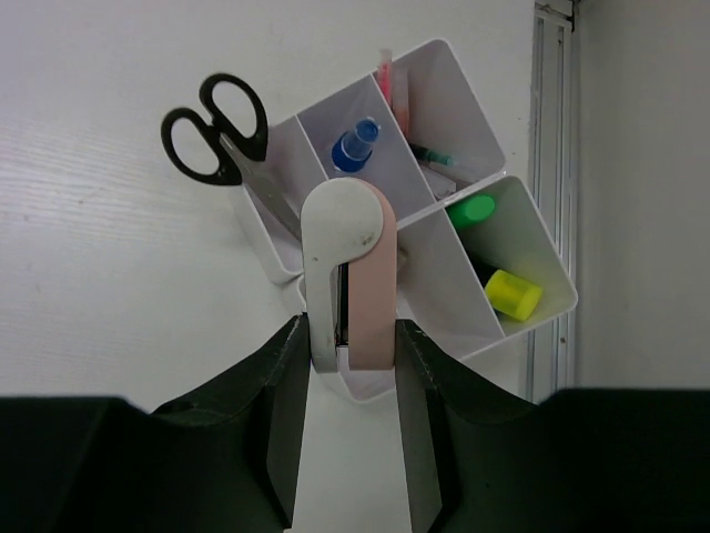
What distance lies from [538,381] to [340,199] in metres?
0.377

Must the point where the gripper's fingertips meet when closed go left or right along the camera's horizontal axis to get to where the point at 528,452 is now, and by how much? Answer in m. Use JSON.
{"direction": "right", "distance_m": 0.017}

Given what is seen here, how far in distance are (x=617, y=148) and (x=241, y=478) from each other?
552 mm

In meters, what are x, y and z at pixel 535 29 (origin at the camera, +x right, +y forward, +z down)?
(0.212, 0.498, -0.271)

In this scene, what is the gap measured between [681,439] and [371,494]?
1.180 feet

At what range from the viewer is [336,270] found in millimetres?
139

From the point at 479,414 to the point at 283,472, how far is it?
0.180 feet

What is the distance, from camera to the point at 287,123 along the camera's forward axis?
28.2 centimetres

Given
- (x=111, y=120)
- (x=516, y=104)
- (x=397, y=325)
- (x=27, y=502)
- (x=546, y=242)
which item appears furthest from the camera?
(x=516, y=104)

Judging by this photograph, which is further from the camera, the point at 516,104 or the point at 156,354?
the point at 516,104

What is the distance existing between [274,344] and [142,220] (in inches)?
10.05

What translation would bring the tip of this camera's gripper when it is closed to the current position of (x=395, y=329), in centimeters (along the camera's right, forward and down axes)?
(1.4, -1.3, -0.1)

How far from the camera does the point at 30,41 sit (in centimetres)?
31.9

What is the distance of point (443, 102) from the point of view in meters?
0.293

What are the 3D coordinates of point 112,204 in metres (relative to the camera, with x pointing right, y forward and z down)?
(-0.176, 0.320, -0.044)

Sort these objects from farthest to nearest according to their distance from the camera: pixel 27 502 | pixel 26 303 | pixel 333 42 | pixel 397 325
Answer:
pixel 333 42 > pixel 26 303 > pixel 397 325 > pixel 27 502

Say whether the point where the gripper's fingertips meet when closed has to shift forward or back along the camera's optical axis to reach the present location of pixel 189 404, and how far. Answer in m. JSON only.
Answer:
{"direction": "back", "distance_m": 0.074}

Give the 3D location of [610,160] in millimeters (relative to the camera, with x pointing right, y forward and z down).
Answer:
(296, 494, -119)

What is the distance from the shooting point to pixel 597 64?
1.739ft

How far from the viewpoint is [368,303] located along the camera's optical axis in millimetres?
139

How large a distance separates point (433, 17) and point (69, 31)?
1.062ft

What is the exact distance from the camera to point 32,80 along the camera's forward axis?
0.315 metres

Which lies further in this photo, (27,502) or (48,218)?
(48,218)

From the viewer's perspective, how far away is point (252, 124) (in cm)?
36.2

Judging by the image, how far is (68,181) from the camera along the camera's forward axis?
313mm

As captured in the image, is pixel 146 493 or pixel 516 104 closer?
pixel 146 493

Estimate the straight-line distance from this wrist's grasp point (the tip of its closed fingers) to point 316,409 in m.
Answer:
0.218
